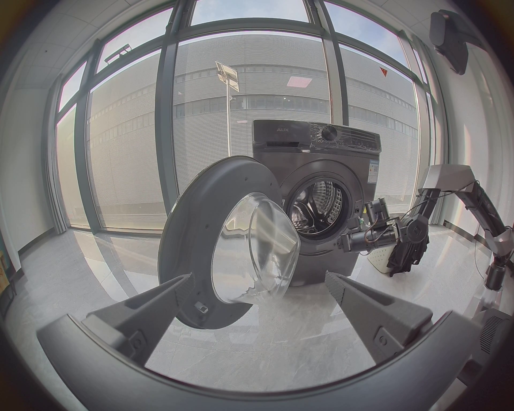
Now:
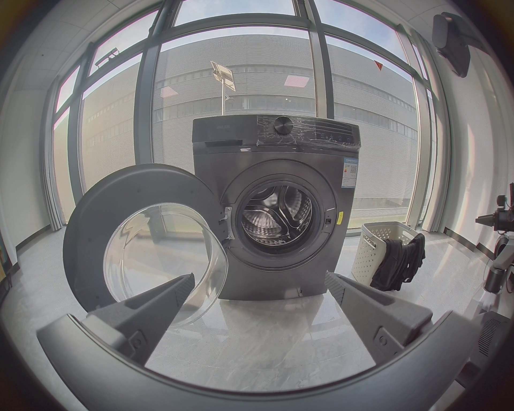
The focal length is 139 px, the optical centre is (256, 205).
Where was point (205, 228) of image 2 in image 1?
[283, 215]
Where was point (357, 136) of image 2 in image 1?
[378, 143]
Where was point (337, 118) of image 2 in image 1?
[349, 121]
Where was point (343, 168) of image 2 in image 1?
[369, 167]
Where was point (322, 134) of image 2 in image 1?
[356, 141]
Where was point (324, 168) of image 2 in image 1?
[356, 167]
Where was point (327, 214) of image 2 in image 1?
[356, 205]
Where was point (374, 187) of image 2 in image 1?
[380, 184]
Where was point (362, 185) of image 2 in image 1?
hidden
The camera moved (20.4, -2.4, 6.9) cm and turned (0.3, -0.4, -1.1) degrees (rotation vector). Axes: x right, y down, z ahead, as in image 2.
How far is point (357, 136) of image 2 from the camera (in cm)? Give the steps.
In image 1: (378, 143)
Lens distortion: too large to triangulate
Depth by eye ≈ 39.3 cm
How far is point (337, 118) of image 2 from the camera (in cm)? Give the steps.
In image 1: (349, 121)
Lens distortion: too large to triangulate
Depth by eye ≈ 94.2 cm
